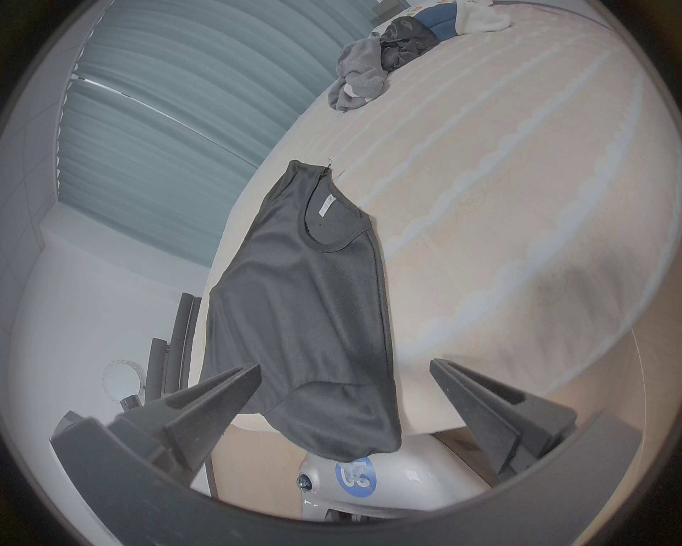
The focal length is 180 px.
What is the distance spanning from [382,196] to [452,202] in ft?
0.247

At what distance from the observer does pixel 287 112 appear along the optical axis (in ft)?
3.634

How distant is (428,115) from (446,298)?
225mm

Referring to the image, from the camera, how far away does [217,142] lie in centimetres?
113.7

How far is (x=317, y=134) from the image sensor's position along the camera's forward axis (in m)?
0.430

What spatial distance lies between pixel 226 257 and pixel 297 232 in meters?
0.562

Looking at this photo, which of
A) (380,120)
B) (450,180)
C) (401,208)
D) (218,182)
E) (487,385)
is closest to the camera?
(487,385)

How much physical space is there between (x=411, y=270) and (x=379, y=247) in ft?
0.131

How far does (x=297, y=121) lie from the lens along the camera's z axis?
0.886 m

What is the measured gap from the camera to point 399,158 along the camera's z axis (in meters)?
0.182

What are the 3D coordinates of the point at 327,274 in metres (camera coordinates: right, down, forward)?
(-0.013, 0.002, 0.188)

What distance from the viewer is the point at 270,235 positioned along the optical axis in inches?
13.68

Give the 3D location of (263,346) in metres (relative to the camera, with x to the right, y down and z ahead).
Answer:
(-0.108, 0.102, 0.234)

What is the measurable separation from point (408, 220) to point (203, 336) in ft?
2.526

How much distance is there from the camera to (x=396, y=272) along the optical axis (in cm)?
14.1

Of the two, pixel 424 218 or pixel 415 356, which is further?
pixel 424 218

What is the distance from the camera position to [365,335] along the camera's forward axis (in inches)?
5.21

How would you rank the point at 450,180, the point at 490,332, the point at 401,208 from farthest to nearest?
the point at 401,208 > the point at 450,180 > the point at 490,332

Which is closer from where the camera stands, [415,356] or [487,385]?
[487,385]

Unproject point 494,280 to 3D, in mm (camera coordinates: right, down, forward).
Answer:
(92, 4, 89)

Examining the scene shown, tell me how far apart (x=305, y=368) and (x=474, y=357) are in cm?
14.2

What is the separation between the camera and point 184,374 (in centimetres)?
145.0

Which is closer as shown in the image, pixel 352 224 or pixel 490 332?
pixel 490 332
